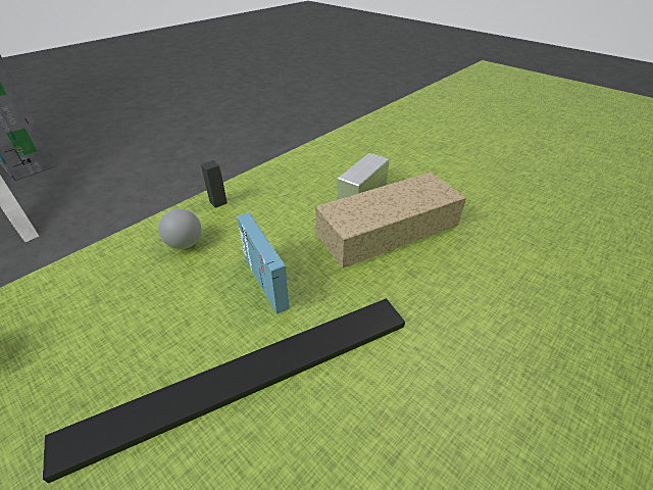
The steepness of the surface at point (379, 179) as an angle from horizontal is 90°.
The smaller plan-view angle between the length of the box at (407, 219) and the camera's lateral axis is 27°.
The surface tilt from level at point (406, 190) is 0°.
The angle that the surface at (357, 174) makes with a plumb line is 90°.
